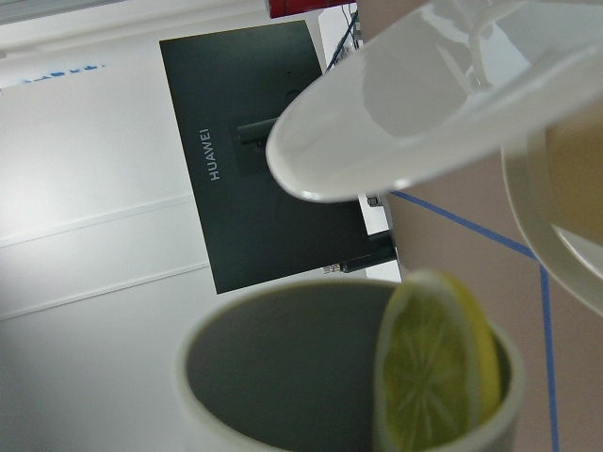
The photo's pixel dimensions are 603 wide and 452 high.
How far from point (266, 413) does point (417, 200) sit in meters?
0.552

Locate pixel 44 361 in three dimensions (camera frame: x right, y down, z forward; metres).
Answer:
(-1.585, 0.840, 2.669)

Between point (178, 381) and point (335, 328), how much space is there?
0.061 meters

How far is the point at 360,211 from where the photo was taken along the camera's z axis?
34.87 inches

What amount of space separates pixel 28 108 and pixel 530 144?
283.5 cm

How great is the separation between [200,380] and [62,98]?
2.761 m

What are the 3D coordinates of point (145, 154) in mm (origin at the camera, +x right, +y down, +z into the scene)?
(-921, -409, 2554)

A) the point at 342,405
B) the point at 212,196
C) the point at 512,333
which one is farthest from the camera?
the point at 212,196

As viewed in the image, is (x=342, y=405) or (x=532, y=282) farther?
(x=532, y=282)

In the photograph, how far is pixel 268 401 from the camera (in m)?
0.151

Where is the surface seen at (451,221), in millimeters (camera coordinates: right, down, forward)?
(194, -4, 567)

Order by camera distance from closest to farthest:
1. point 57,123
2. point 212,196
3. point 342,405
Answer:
point 342,405 → point 212,196 → point 57,123

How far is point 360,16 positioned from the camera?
70.2 cm

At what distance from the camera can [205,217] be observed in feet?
2.754

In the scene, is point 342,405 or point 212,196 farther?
point 212,196

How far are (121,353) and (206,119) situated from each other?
2336 millimetres

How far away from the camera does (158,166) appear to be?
257.8 cm

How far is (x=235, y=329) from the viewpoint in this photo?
0.145 m

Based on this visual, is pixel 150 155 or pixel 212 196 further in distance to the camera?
pixel 150 155

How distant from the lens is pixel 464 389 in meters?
0.131

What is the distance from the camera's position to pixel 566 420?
426 mm

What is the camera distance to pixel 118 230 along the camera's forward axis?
261.1cm

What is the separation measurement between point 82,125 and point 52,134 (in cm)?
17.3
